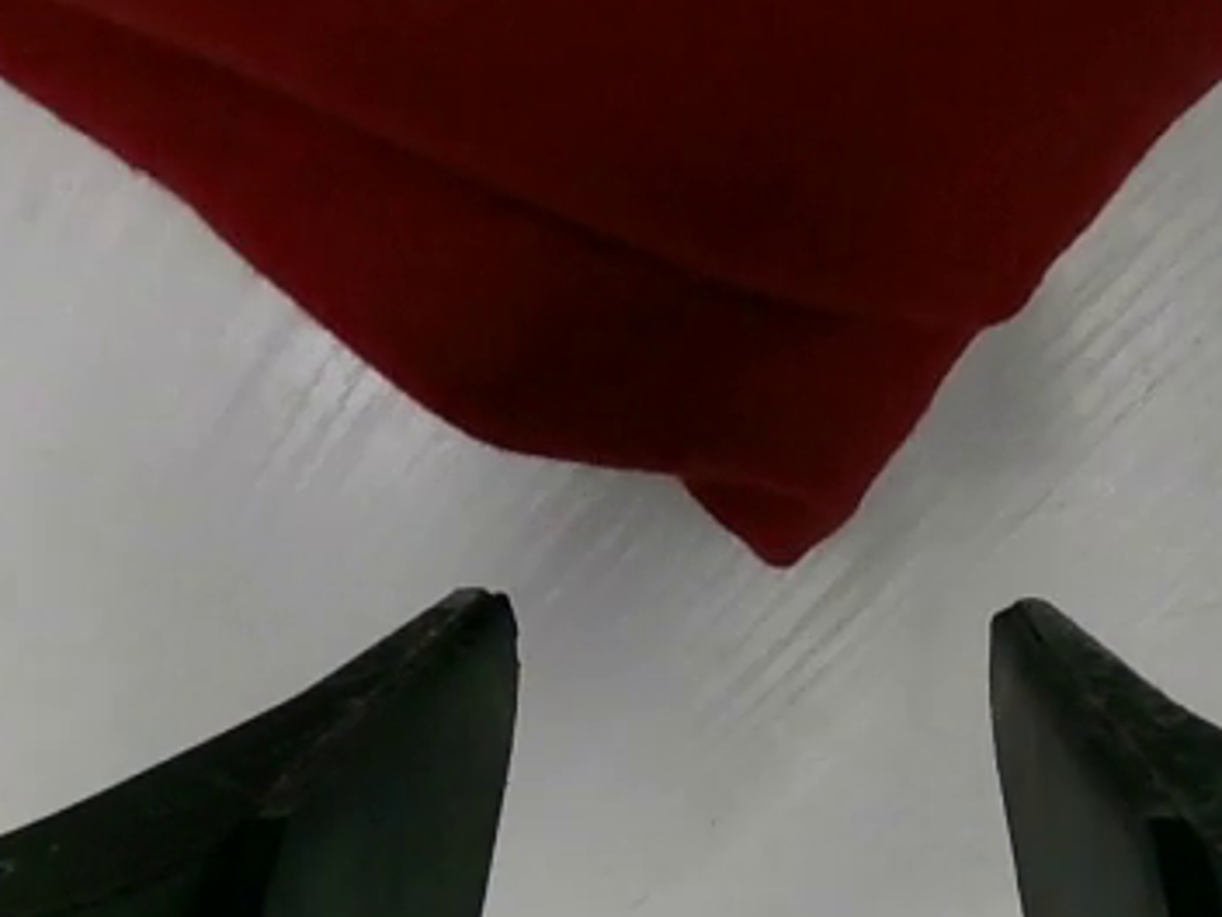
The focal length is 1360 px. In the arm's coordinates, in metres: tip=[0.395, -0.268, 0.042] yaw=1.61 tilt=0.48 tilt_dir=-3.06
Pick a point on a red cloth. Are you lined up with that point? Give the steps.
Red cloth: pixel (661, 8)
Spot straight below the gripper: (757, 561)
Error right in the image: about -0.007 m
Error up in the image: about 0.062 m
Image right, in the arm's axes = (cos(yaw), sin(yaw)) = (cos(1.61), sin(1.61)) = (-0.039, 0.999)
Image up, in the arm's axes = (-sin(yaw), cos(yaw)) = (-0.999, -0.039)
Move = error right * image right + error up * image up = -0.007 * (-0.039, 0.999) + 0.062 * (-0.999, -0.039) = (-0.062, -0.009) m
New position = tip + move = (0.395, -0.268) + (-0.062, -0.009) = (0.333, -0.277) m
Distance to move = sqrt((-0.062)^2 + (-0.009)^2) = 0.063 m
Lined up (within 0.02 m)? 0.063 >= 0.02, so no
